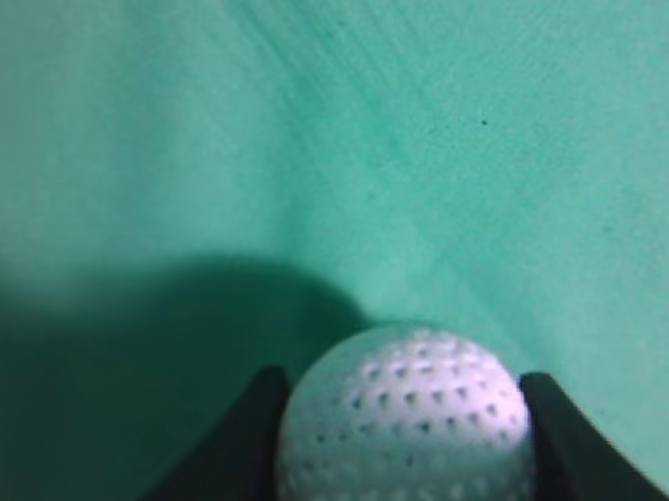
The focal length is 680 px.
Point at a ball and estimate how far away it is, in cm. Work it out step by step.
Pixel: (407, 470)
Opposite edges: (277, 454), (532, 454)
Size in the image = 532 - 277 = 255 px
True size: about 3.6 cm
Depth = focal length * true size / size in the image = 680 * 3.6 / 255 = 9.6 cm
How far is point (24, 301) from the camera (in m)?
0.15
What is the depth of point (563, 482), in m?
0.09
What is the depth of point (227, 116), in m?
0.15
